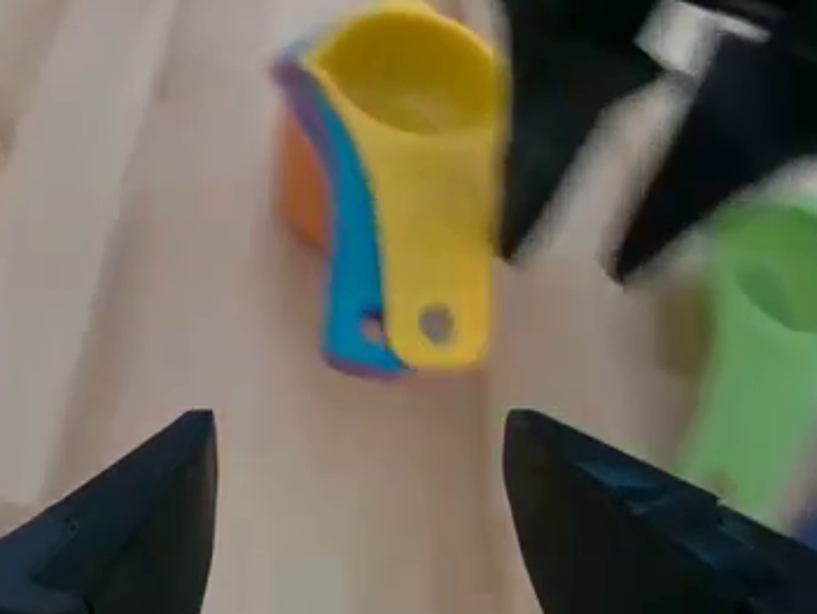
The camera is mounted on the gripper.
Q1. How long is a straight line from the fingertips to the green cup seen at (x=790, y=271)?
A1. 25.2 cm

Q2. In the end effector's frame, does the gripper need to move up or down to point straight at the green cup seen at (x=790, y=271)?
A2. down

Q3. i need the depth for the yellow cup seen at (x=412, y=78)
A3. 27.5 cm

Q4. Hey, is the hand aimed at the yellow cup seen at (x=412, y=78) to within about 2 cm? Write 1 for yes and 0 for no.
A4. 0

